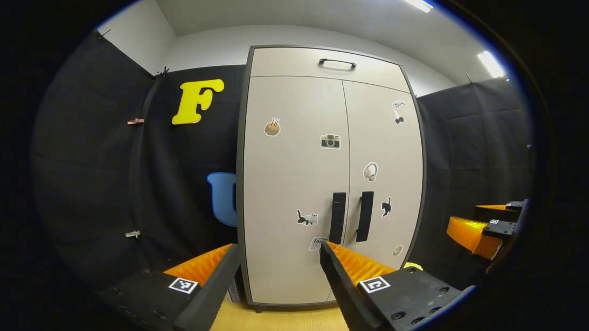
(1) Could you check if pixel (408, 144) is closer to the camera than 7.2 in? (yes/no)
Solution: No.
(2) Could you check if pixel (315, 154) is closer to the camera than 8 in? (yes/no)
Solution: No.
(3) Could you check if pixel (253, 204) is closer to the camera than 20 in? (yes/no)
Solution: Yes.
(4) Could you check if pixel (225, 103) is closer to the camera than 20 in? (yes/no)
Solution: No.
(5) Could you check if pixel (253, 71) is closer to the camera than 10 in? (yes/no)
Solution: No.
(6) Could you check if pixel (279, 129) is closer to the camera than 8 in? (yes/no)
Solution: No.
